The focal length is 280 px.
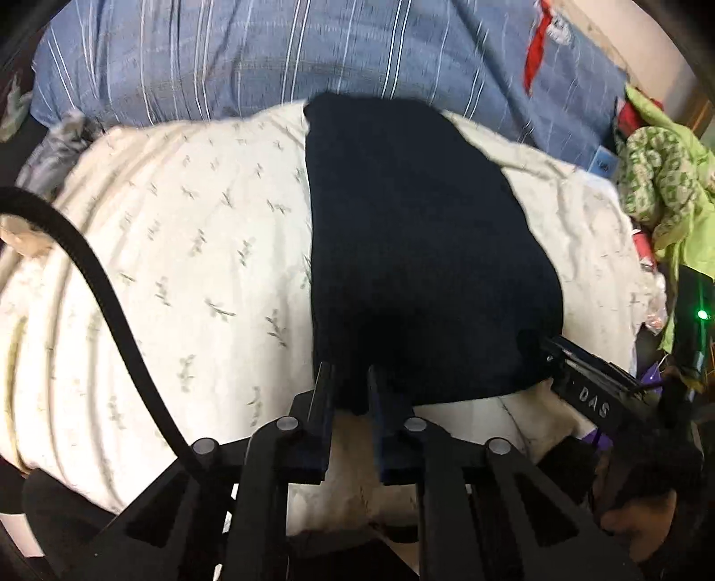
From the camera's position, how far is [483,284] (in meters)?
0.179

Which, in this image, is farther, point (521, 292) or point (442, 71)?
point (442, 71)

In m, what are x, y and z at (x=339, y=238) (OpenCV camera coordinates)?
(-0.008, -0.040, 0.179)

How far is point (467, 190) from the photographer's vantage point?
21.5cm

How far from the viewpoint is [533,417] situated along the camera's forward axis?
0.209m

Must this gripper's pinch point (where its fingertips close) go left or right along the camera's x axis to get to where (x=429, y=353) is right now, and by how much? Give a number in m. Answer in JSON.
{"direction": "right", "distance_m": 0.049}

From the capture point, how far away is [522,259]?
0.192 metres

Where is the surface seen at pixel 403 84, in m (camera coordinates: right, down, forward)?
(0.087, -0.359, 0.351)

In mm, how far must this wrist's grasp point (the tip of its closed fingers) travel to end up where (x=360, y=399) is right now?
35

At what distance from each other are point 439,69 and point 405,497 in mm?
584

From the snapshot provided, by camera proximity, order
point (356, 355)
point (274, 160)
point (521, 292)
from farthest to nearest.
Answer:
point (274, 160), point (521, 292), point (356, 355)

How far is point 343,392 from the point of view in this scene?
0.505ft

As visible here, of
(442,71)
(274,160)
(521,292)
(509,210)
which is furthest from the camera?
(442,71)

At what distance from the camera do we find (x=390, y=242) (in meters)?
0.177

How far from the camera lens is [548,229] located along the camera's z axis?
32.1cm

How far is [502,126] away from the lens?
41.0cm

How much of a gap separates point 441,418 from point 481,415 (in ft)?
0.133

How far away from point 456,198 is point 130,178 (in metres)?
0.371

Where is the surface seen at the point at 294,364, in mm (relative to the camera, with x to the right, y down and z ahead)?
(-40, 46, 189)

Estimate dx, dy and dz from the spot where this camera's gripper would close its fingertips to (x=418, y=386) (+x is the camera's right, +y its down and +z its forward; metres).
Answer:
(0.042, 0.020, 0.033)

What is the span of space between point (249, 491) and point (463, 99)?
1.856 ft

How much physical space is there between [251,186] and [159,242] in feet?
0.358

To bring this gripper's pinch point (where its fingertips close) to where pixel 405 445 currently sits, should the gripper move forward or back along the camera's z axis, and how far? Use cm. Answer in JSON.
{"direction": "back", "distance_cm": 5.9}

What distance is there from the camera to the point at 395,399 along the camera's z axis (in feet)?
0.300

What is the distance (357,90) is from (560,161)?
1.475ft

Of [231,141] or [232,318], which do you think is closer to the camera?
[232,318]

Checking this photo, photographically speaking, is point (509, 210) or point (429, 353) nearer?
point (429, 353)
